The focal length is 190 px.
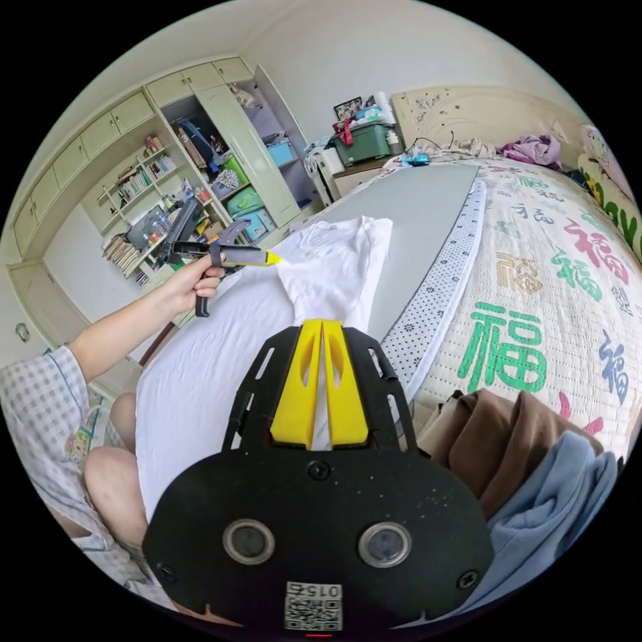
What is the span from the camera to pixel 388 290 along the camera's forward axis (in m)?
0.25

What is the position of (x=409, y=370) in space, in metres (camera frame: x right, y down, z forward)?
(0.088, 0.044, 0.168)

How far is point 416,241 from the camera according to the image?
294 mm

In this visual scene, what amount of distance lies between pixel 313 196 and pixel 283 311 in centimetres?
279.4

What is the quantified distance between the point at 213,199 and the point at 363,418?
2.37m

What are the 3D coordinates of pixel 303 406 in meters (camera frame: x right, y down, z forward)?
(-0.006, 0.031, 0.069)

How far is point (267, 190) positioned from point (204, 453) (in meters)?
2.54

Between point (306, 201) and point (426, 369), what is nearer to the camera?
point (426, 369)

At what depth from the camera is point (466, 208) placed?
0.31 metres

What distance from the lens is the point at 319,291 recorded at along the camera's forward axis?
0.993 ft

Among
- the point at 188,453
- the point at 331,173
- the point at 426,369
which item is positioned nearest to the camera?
the point at 426,369

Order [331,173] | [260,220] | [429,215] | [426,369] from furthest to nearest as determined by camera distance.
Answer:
[260,220] → [331,173] → [429,215] → [426,369]

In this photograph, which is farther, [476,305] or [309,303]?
[309,303]

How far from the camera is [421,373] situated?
162 millimetres

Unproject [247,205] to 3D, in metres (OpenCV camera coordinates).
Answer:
(-0.847, -1.421, 1.893)

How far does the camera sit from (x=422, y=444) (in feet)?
0.36

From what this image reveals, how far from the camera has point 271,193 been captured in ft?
6.46

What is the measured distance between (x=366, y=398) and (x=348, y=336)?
3.9 cm

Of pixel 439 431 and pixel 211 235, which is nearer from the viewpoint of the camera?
pixel 439 431

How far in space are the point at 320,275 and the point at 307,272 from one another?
34 mm

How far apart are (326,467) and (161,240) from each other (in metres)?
2.36

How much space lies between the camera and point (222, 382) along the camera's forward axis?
0.26m

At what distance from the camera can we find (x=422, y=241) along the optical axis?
288 millimetres
